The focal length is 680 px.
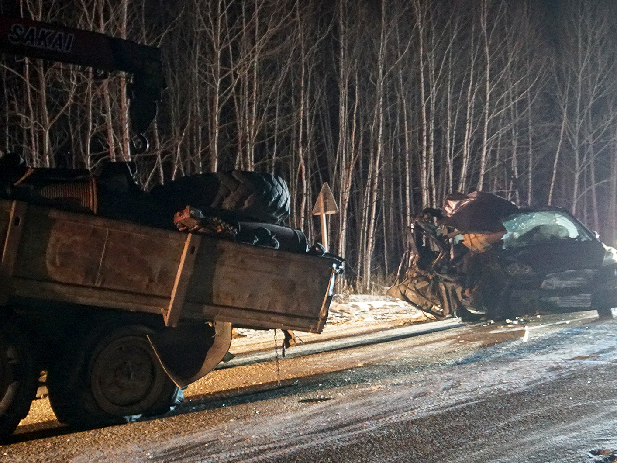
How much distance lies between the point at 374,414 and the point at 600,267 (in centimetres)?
734

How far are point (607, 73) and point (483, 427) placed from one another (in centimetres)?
3038

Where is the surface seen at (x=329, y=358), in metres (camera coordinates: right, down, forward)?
(0.26, 1.59, 8.46)

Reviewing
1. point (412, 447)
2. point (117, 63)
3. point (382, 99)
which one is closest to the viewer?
point (412, 447)

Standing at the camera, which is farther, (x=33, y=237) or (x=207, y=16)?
(x=207, y=16)

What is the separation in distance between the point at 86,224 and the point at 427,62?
20.5 metres

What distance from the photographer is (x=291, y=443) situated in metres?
4.82

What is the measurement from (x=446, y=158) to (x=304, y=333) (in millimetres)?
16201

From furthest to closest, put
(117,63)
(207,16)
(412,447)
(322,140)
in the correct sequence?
(322,140), (207,16), (117,63), (412,447)

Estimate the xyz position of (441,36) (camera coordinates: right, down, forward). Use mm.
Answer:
(4706, -6909, 23882)

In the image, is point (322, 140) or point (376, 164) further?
point (322, 140)

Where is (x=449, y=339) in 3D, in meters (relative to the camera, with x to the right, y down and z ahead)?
(2.06, 1.58, 9.85)

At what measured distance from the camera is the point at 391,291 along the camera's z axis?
1147 cm

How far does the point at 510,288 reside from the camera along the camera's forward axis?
1076 cm

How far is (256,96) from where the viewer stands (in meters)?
18.7

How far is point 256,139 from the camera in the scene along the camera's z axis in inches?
974

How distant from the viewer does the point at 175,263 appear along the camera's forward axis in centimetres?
533

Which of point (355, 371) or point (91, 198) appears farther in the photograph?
point (355, 371)

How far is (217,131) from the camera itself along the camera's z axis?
1793 cm

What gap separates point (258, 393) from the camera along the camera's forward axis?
6546mm

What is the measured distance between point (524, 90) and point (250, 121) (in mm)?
13774

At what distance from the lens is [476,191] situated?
38.7 feet

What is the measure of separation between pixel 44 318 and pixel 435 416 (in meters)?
3.16
